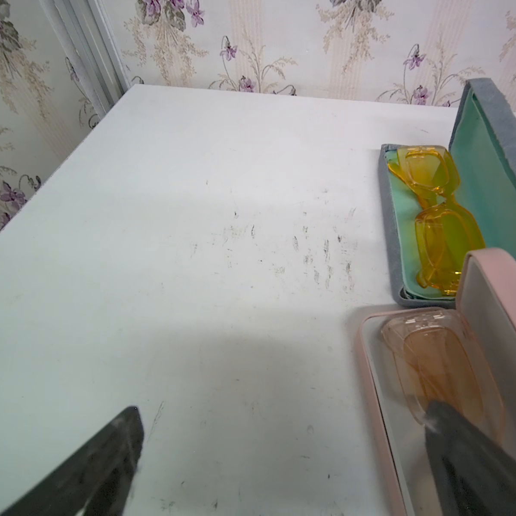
[request] Compute the depth of the grey case at (506,179) in camera coordinates. Reply in plain English.
[reply] From the lens, the grey case at (506,179) is about 174 millimetres away.
[request] Does pointing the jaws straight at the grey case at (506,179) require an upward or a downward shift in the gripper camera image? Reply in plain English.
[reply] In image space, the end effector points at the grey case at (506,179) after moving up.
[request] Compared with the jaws, is the grey case at (506,179) on the left or the right? Reply in plain English.
[reply] Compared with the jaws, the grey case at (506,179) is off to the right.
